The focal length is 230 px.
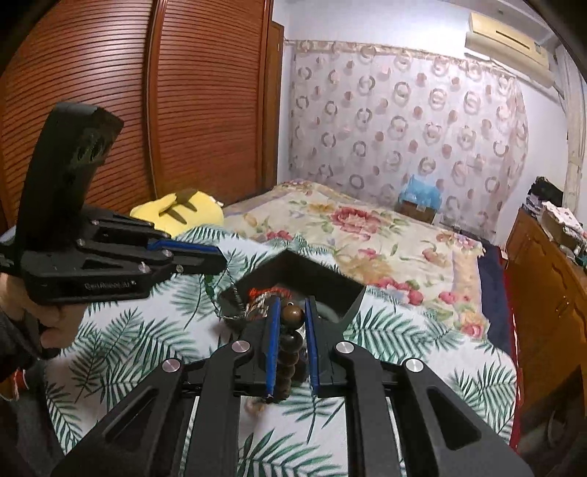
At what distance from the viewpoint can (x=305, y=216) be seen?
1165 mm

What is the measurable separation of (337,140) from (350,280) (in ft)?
6.505

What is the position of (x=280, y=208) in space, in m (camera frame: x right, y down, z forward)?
(-0.064, -0.206, 1.170)

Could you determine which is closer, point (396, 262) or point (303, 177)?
point (396, 262)

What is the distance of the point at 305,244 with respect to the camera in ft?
2.788

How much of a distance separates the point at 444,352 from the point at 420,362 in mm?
247

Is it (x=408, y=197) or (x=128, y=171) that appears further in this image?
(x=408, y=197)

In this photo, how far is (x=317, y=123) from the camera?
1932 millimetres

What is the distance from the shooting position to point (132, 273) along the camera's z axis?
3.91 inches

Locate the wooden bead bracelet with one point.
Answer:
[291, 339]

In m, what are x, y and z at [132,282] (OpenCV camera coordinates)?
(-0.088, 0.019, 0.101)

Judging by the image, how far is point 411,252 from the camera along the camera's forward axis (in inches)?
37.28

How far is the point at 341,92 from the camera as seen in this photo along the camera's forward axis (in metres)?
1.664

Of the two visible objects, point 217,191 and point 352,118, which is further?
point 352,118

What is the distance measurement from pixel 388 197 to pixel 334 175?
22.29 inches

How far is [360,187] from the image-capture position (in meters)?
2.019

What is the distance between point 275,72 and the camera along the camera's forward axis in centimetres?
165.8

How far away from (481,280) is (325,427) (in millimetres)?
1028
